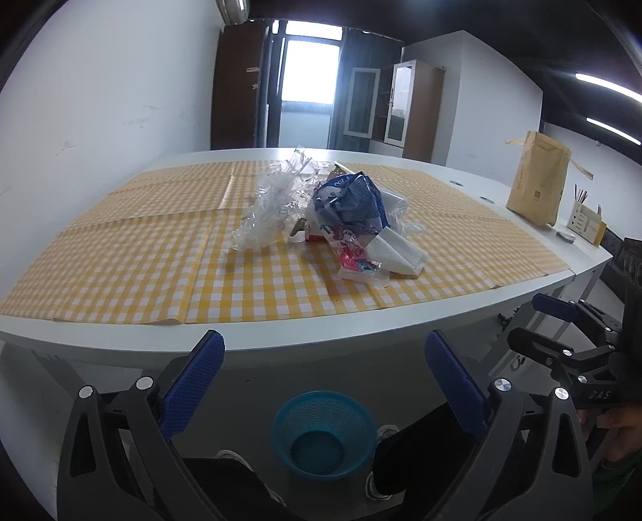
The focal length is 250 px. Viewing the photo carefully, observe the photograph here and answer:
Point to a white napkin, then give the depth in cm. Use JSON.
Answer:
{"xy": [397, 251], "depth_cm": 28.9}

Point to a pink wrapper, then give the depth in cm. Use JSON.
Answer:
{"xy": [353, 257], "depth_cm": 26.1}

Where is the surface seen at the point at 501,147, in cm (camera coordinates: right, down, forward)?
(221.1, -148.9, 223.4)

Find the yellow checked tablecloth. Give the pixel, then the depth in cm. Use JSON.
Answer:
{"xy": [120, 261], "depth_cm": 25.1}

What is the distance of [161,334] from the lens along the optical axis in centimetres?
17.6

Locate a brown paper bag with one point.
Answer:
(538, 178)

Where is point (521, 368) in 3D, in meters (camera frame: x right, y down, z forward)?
(1.111, 0.581, 0.971)

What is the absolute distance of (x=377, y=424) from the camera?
29.89 inches

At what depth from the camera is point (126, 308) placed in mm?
189

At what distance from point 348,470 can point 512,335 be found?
549 millimetres

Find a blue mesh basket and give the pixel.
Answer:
(323, 435)

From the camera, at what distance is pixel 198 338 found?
182 millimetres

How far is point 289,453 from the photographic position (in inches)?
24.14

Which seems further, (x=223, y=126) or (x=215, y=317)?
(x=223, y=126)

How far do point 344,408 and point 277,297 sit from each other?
0.56 m

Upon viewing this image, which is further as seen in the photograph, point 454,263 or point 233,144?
point 233,144

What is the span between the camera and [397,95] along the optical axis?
7.674 feet

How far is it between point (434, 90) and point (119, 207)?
117.58 inches

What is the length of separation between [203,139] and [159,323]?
2.19 m

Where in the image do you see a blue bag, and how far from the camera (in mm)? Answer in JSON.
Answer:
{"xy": [353, 200], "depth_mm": 280}

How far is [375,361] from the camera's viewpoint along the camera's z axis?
3.325 ft

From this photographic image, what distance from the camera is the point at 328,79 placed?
9.697 ft

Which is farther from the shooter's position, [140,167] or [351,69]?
[351,69]
